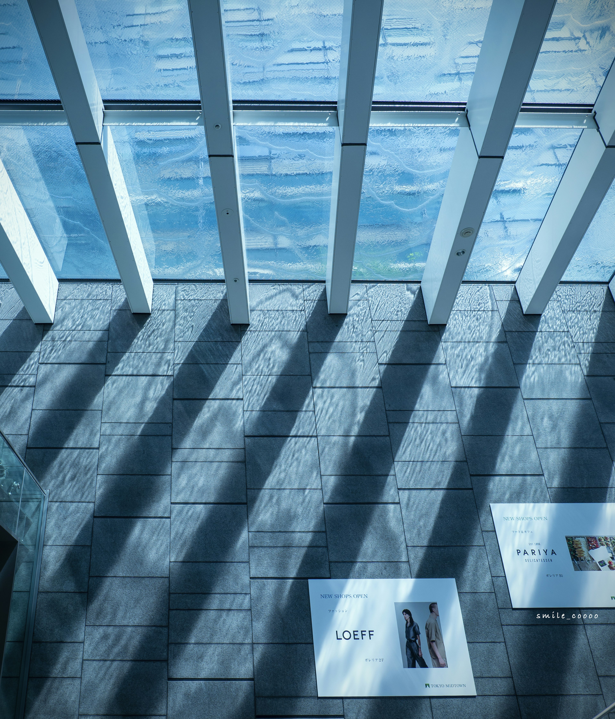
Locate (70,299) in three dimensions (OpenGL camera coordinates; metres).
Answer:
(-3.10, 0.79, -8.20)

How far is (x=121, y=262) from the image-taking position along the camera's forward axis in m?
7.22

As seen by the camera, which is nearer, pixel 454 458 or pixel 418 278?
pixel 454 458

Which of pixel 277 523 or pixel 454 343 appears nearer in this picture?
pixel 277 523

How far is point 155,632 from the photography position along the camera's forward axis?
6.09 meters

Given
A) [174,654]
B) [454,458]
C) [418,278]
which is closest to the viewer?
[174,654]

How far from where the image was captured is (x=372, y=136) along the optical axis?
21.0ft

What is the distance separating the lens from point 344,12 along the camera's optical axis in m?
5.16

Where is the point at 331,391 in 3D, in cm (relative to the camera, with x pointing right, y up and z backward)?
(29, -39, -756)

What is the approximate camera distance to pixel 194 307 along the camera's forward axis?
821 cm

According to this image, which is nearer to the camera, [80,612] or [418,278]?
[80,612]

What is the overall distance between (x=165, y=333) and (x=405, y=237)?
10.7 feet

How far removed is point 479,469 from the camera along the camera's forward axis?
23.3ft

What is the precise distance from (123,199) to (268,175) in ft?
5.18

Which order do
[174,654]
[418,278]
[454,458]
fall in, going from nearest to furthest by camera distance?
[174,654]
[454,458]
[418,278]

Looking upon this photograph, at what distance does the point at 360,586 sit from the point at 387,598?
0.96 feet

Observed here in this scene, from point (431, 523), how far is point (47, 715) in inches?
162

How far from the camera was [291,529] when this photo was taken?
6.65 m

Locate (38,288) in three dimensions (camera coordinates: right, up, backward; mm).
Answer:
(-3233, 859, -7539)

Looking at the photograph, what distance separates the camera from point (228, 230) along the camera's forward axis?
6.77 metres

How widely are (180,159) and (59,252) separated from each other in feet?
7.68

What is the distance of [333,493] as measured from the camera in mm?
6879

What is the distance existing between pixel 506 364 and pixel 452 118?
3.15 meters
